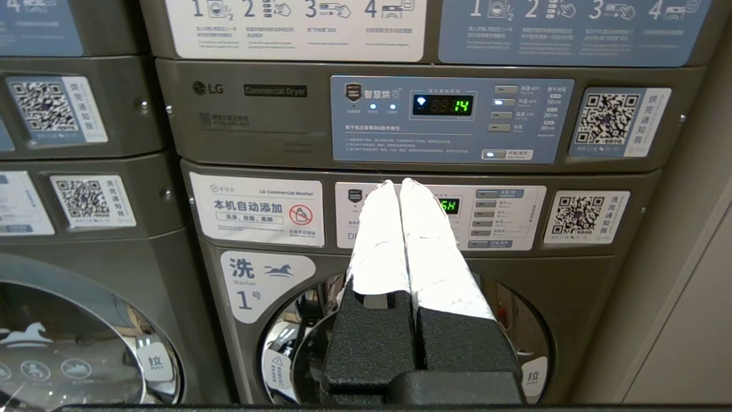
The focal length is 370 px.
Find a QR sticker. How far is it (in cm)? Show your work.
Location: (92, 195)
Opposite edges: (60, 201), (128, 200)
Size in the image = sqrt((128 - 60)^2 + (201 - 200)^2) = 68 px
Real size: about 9.5 cm
Depth = focal length * real size / size in the image = 370 * 9.5 / 68 = 51.7 cm
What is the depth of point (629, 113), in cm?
44.0
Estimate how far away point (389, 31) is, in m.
0.393
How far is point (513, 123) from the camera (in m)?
0.435
